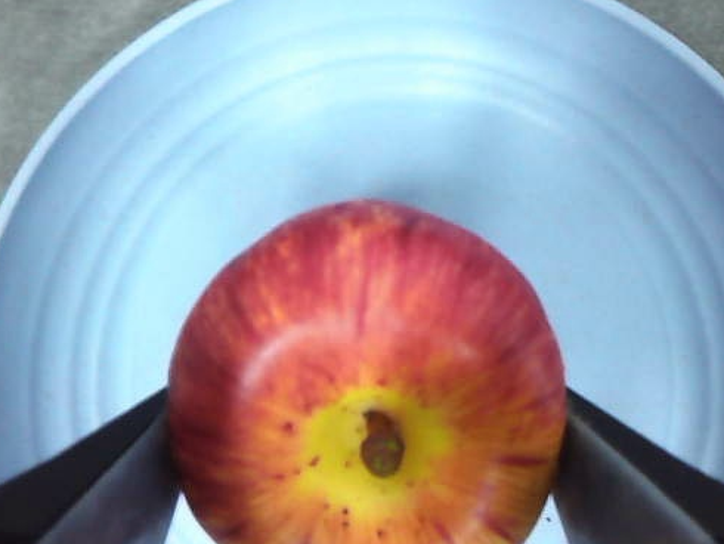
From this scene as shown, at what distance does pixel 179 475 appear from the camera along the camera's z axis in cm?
10.9

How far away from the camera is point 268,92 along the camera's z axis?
0.582 ft

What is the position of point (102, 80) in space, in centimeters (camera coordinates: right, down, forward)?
(-6.1, -4.5, 15.9)

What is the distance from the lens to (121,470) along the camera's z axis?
97 millimetres

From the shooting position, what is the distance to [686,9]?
0.179m

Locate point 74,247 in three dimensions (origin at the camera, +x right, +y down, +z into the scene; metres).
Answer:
(-0.071, -0.006, 0.166)

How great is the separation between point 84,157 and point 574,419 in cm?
12.5

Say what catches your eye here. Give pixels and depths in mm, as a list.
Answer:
- apple (367, 391): 96 mm

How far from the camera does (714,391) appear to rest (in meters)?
0.165

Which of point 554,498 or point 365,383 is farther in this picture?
point 554,498

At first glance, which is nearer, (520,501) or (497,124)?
(520,501)

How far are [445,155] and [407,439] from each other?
0.100 m

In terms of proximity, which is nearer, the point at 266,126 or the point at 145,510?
the point at 145,510

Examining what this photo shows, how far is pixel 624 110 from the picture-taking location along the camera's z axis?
166mm

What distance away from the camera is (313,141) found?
181 mm

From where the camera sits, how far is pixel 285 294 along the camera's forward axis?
0.320 feet

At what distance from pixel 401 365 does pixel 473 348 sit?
11mm

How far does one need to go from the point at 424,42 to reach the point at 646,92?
5.6 cm
